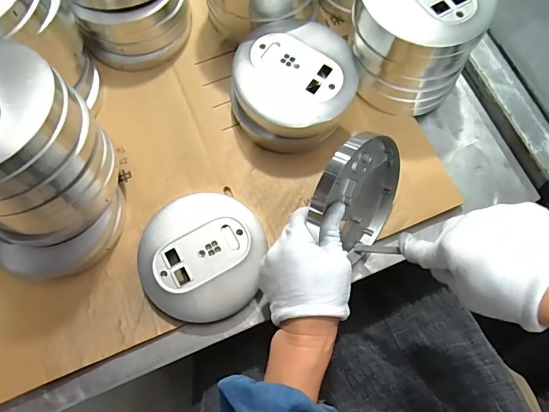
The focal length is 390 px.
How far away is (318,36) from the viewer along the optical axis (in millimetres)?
422

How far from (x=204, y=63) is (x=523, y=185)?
403 mm

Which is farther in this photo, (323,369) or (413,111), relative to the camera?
(413,111)

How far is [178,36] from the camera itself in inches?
19.18

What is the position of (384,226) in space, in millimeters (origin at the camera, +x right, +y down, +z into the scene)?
(122, 23, 428)

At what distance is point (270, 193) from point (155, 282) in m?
0.155

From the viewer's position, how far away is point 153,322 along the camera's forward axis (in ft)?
1.313

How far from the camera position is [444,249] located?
0.282m

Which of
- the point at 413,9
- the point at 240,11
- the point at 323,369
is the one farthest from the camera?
the point at 240,11

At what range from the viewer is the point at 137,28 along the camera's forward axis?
459 mm

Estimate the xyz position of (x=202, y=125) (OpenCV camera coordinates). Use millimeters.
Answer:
(-85, -95, 462)

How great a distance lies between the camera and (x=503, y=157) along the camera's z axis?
452 mm

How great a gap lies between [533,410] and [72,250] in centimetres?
50.6

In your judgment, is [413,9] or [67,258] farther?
[67,258]

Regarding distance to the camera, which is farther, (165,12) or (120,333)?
(165,12)

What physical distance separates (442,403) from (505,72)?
15.02 inches

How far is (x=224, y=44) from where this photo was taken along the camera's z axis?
19.26 inches

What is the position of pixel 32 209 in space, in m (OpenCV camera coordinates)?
(-0.226, 0.004, 0.368)

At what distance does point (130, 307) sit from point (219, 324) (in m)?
0.093

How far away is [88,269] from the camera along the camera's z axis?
409 mm

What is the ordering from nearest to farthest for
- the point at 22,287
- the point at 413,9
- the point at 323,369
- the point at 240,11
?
the point at 323,369 < the point at 413,9 < the point at 22,287 < the point at 240,11

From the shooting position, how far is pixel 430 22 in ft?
1.179

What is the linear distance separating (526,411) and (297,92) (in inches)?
15.83
